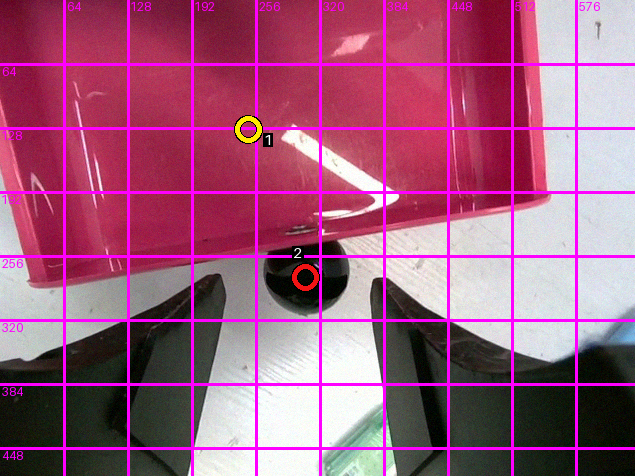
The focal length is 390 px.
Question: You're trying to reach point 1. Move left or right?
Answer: left

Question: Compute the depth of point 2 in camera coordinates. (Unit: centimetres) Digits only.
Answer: 14.2

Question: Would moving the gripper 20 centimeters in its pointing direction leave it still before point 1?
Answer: Nope

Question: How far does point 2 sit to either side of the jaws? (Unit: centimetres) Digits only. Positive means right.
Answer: 0.4

